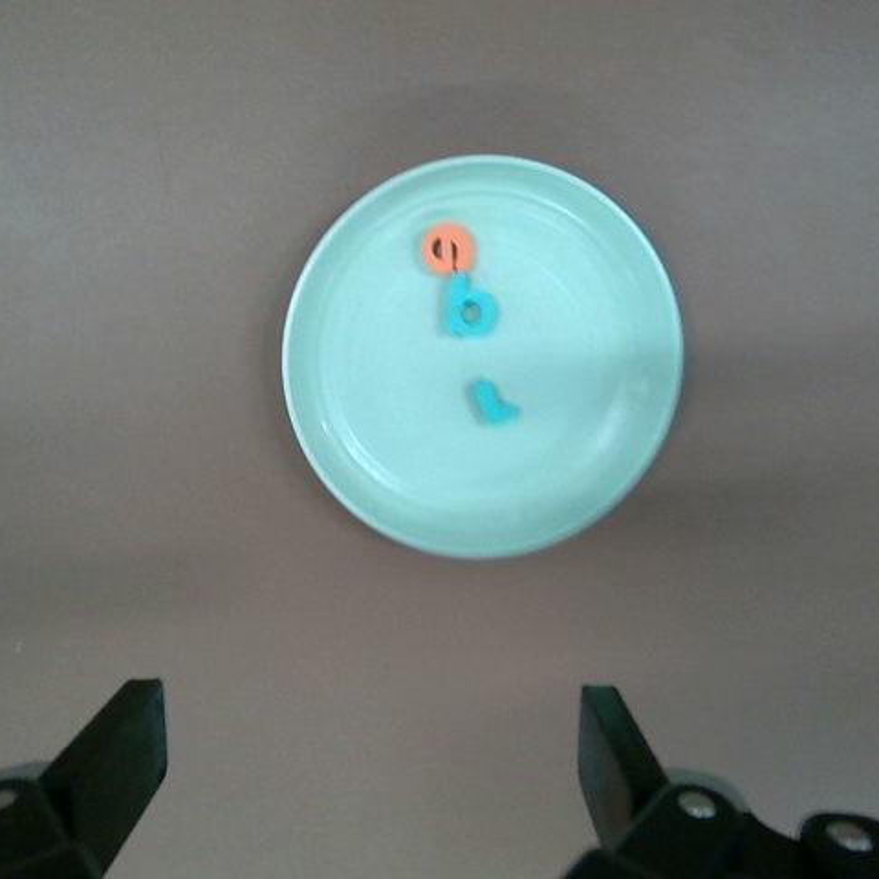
Q1. Does the round mint-green plate fit in 6 in of space side to side?
A1. nope

Q2. Need depth of the round mint-green plate from the camera. (in inches)
A2. Somewhere near 14.6 in.

